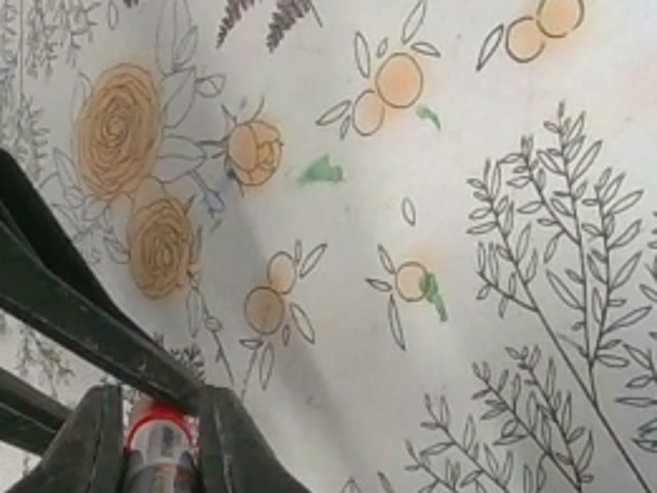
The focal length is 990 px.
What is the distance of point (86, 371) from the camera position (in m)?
0.277

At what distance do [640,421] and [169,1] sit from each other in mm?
166

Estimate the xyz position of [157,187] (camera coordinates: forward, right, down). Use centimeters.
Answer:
(26.4, -4.6, -1.6)

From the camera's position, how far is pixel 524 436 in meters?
0.188

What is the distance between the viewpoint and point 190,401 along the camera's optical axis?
17.7cm

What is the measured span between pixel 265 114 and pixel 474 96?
5.8cm

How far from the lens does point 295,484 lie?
0.349ft

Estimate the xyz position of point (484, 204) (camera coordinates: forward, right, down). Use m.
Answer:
(0.199, 0.029, -0.008)

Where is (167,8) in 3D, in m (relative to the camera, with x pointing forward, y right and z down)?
(0.270, -0.044, -0.065)

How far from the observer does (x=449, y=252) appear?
203mm

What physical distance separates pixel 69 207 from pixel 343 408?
12.0cm

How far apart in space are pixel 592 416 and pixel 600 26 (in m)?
0.070

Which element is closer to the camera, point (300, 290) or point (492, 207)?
point (492, 207)

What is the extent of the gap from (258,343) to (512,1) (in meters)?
0.094

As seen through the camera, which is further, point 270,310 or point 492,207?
point 270,310

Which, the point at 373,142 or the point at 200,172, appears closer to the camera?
the point at 373,142

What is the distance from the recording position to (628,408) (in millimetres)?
176

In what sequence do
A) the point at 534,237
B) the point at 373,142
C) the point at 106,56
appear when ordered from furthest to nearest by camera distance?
the point at 106,56
the point at 373,142
the point at 534,237

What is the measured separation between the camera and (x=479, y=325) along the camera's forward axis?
0.197m

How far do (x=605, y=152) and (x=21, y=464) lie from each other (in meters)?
0.198

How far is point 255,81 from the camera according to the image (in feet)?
0.803

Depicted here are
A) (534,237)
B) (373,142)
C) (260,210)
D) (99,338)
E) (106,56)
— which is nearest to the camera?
(99,338)

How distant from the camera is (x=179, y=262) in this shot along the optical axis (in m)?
0.256
